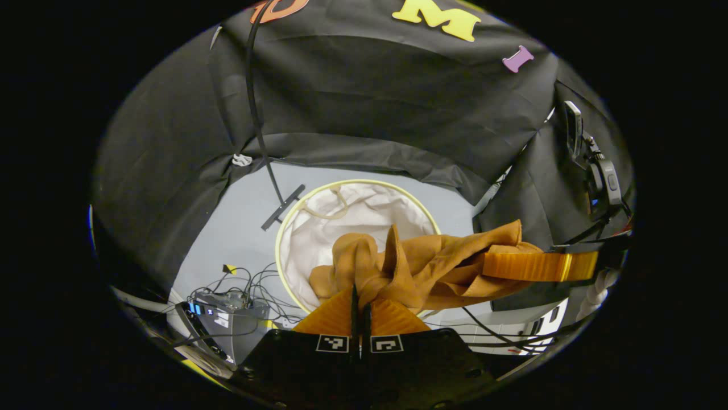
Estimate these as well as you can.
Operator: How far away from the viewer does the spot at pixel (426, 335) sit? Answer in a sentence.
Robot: From the lens, the spot at pixel (426, 335) is about 6.3 cm away.
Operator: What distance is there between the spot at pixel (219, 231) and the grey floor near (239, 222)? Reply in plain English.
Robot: Straight-line distance, the spot at pixel (219, 231) to the grey floor near (239, 222): 13.6 cm.
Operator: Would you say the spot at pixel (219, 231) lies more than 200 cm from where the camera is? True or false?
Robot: False
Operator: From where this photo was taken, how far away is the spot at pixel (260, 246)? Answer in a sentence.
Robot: Relative to the camera, the spot at pixel (260, 246) sits at a depth of 72.3 cm.
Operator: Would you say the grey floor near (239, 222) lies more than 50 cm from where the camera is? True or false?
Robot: True
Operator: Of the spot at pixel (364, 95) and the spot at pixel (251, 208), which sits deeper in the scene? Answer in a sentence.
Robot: In this photo, of the spot at pixel (364, 95) and the spot at pixel (251, 208), the more distant one is the spot at pixel (251, 208).
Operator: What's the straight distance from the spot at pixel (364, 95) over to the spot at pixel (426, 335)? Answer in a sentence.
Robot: The direct distance between the spot at pixel (364, 95) and the spot at pixel (426, 335) works out to 82.7 cm.
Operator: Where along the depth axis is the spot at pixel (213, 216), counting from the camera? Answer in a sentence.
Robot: The camera depth at the spot at pixel (213, 216) is 74.0 cm.
